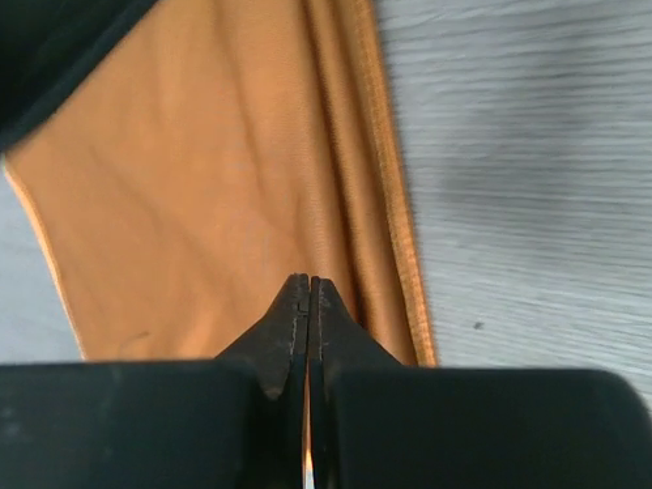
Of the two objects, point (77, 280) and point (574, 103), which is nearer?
point (574, 103)

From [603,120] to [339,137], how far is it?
0.083 metres

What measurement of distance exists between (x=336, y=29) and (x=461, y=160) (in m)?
0.060

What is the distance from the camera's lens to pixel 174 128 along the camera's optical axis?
22.7 cm

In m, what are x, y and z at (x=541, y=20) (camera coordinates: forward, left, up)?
(0.136, -0.058, 0.060)

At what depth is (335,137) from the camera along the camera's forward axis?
7.20 inches

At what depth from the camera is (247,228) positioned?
8.83 inches

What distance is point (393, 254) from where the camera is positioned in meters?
0.189

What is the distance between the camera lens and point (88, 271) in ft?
1.040

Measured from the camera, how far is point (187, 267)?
10.21 inches

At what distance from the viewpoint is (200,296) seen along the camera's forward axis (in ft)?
0.859

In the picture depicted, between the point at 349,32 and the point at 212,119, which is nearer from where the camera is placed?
the point at 349,32

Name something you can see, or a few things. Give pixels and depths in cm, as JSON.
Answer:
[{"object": "napkin", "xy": [213, 175], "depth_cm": 22.4}]

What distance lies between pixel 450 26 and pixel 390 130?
37 millimetres

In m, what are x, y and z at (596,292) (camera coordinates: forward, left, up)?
(0.155, -0.082, -0.014)

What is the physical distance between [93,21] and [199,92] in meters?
0.127

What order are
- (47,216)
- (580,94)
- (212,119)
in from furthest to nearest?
(47,216) > (212,119) > (580,94)

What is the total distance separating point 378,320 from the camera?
0.199 m
